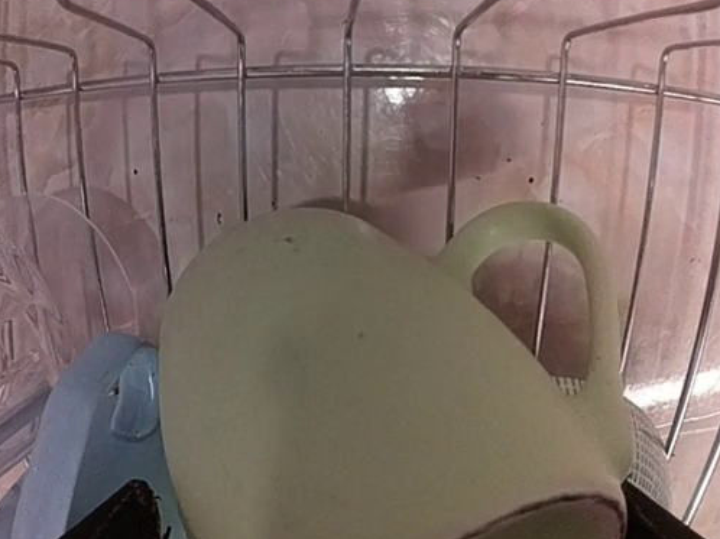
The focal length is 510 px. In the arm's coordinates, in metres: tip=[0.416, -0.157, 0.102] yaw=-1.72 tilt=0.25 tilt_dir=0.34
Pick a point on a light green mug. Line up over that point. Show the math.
Light green mug: pixel (373, 444)
Where the gripper would land: (399, 338)
Offset right in the picture ≈ 0.004 m
Offset up in the picture ≈ 0.034 m (as if seen from straight overhead; perspective puts the point's pixel below the landing spot)
Picture right, in the arm's axes = (cos(yaw), sin(yaw)) = (cos(-1.72), sin(-1.72)) = (-0.149, -0.989)
Picture up, in the arm's axes = (-sin(yaw), cos(yaw)) = (0.989, -0.149)
Move = offset right × picture right + offset up × picture up = 0.004 × (-0.149, -0.989) + 0.034 × (0.989, -0.149) = (0.033, -0.009) m
New position = tip + move = (0.416, -0.157) + (0.033, -0.009) = (0.449, -0.166) m
Length of the move = √(0.033² + (-0.009)²) = 0.034 m
Lined up already (within 0.02 m)? 0.034 ≥ 0.02, so no
